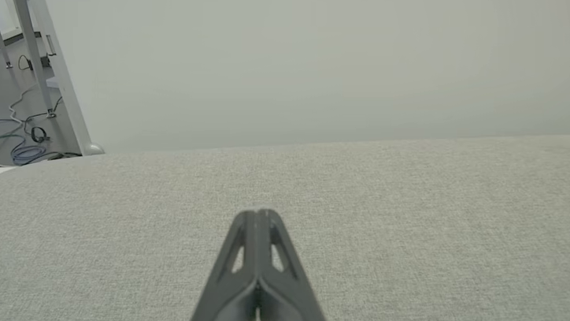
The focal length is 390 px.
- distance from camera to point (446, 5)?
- 615 millimetres
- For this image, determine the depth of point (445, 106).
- 695 millimetres
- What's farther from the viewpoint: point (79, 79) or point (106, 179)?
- point (79, 79)
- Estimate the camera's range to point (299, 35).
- 640 millimetres
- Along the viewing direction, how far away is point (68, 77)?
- 686 millimetres
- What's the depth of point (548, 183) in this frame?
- 388 millimetres
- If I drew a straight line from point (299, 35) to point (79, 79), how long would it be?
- 407 millimetres
